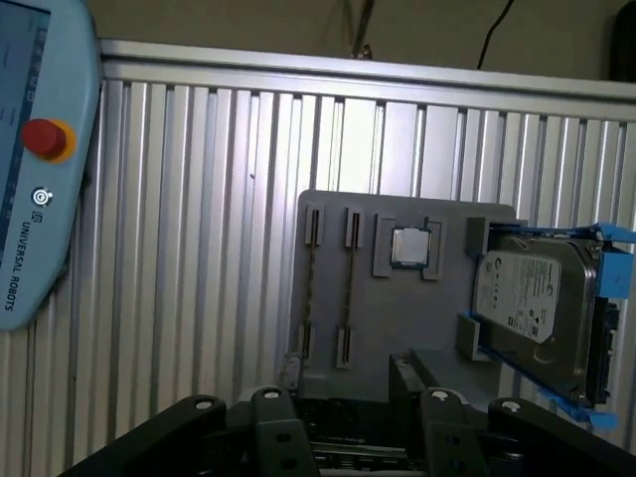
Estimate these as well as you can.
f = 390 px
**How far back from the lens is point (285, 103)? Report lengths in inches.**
14.5in.

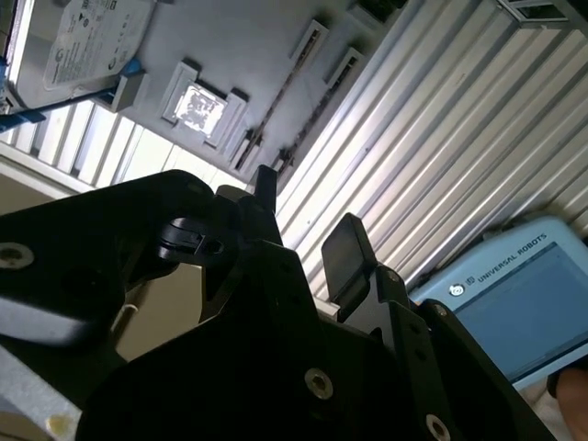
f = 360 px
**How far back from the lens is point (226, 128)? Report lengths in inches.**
13.0in.

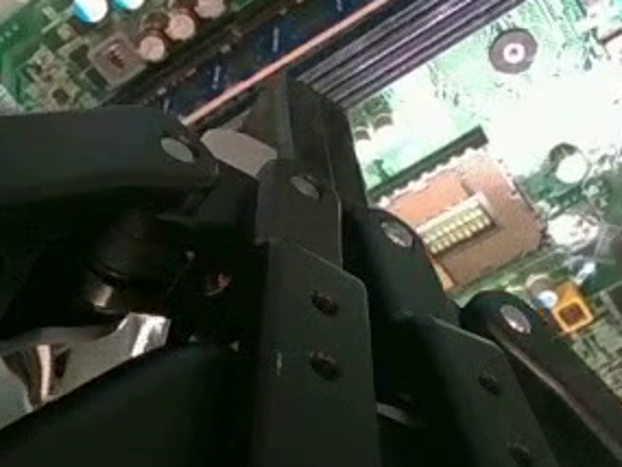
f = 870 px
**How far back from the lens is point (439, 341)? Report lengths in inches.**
3.8in.

